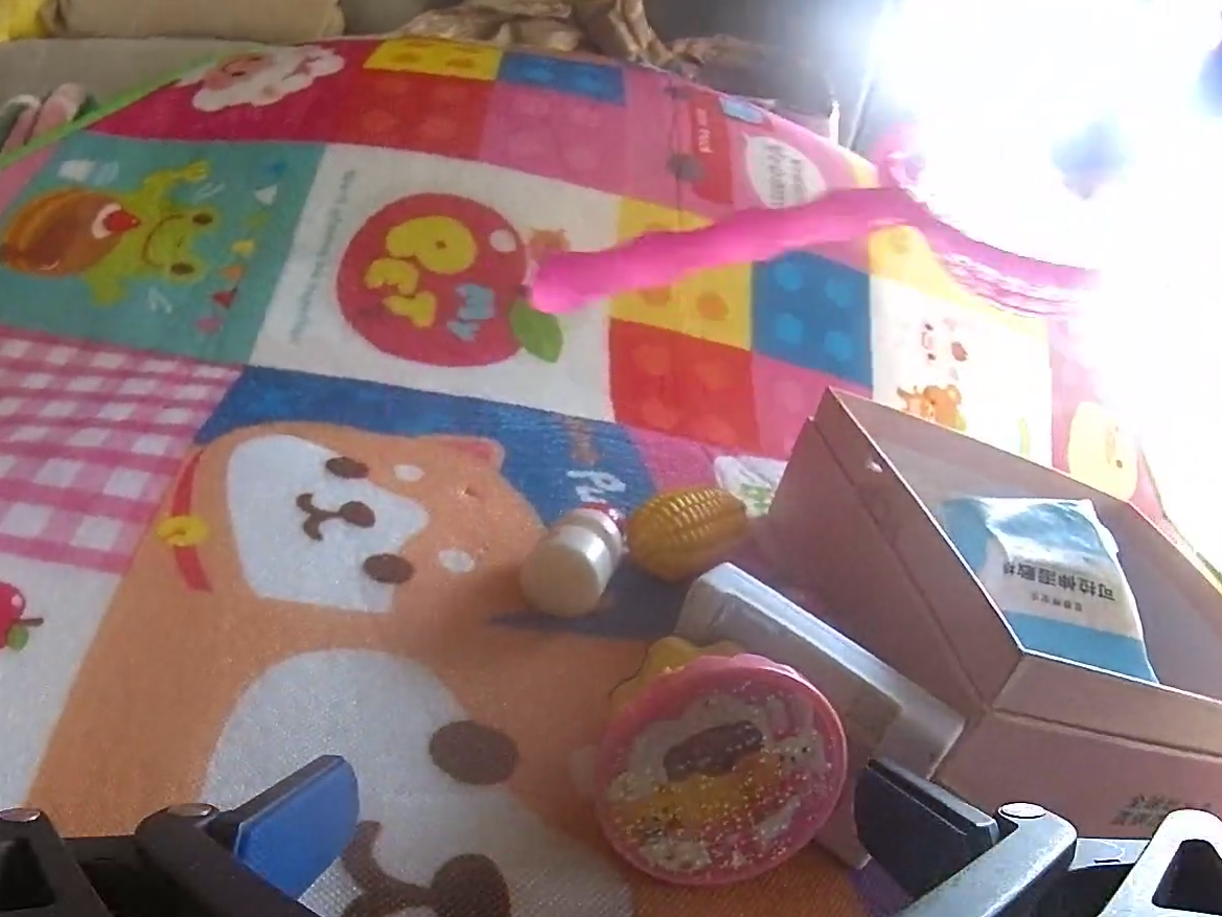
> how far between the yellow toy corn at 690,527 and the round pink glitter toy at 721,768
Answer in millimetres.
123 mm
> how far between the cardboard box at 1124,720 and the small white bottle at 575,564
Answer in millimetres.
169 mm
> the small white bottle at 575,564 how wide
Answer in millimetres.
25 mm
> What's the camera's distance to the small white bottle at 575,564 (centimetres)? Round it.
24 cm
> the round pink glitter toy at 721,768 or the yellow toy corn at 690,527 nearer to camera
the round pink glitter toy
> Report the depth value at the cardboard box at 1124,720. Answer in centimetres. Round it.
18 cm
